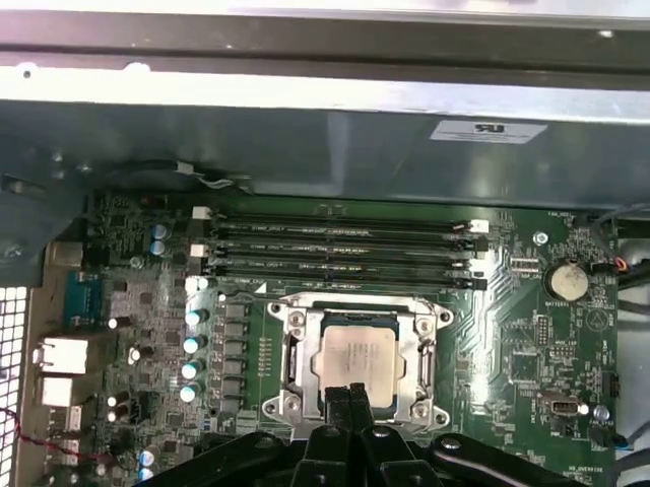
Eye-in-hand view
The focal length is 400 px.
closer one (the silvery cpu cover at (296, 355), the spot at pixel (381, 126))	The spot at pixel (381, 126)
point-to-point distance the silvery cpu cover at (296, 355)–the spot at pixel (148, 179)	120mm
camera range to the spot at pixel (506, 444)	219mm
sensor-to-spot at pixel (361, 213) distance	227mm
sensor-to-spot at pixel (293, 352) distance	221mm
camera range to the spot at pixel (148, 179)	204mm
the spot at pixel (405, 248) depth estimate	225mm
